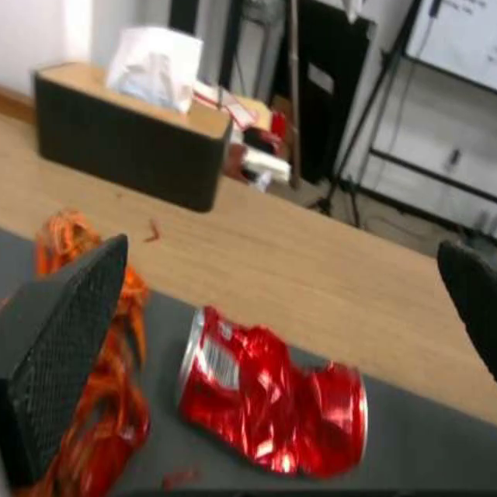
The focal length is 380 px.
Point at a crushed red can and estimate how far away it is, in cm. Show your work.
Pixel: (271, 401)
Opposite edges: (183, 361), (365, 445)
Size in the image = √((365 - 183)² + (445 - 361)²) = 200 px
True size ≈ 12.6 cm
Distance = focal length · true size / size in the image = 380 · 12.6 / 200 = 23.9 cm
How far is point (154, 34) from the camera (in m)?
0.448
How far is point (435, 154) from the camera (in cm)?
241.4
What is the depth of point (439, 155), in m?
2.412
